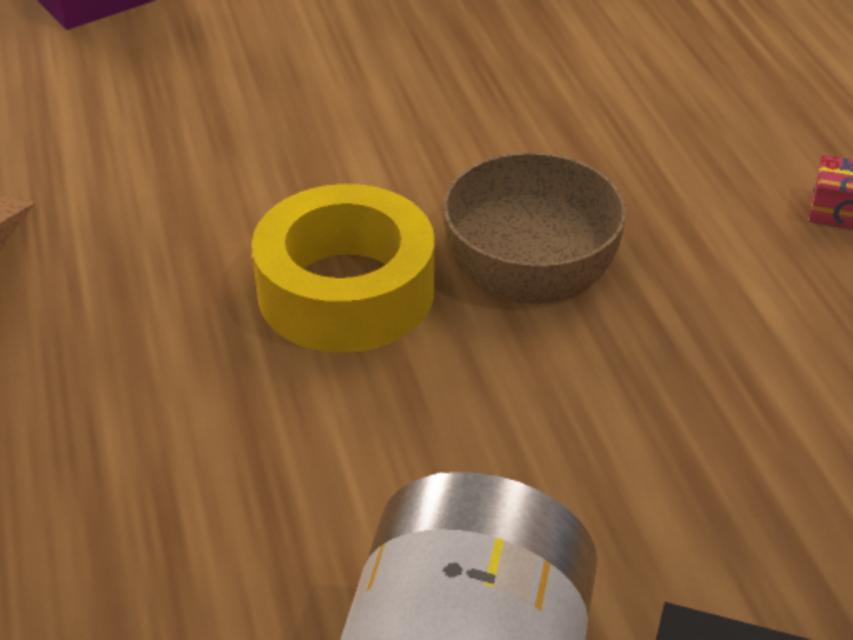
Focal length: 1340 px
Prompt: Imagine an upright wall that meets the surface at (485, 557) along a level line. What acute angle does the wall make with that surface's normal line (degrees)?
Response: 8

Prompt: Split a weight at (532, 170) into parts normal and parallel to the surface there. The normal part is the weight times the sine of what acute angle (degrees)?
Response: 6

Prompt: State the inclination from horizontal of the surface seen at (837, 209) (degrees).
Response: 90

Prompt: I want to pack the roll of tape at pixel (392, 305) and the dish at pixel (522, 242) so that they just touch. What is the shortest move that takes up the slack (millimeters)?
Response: 5

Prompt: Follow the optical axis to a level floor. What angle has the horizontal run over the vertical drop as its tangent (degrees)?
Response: 47

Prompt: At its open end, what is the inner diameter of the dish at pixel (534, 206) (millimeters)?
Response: 49

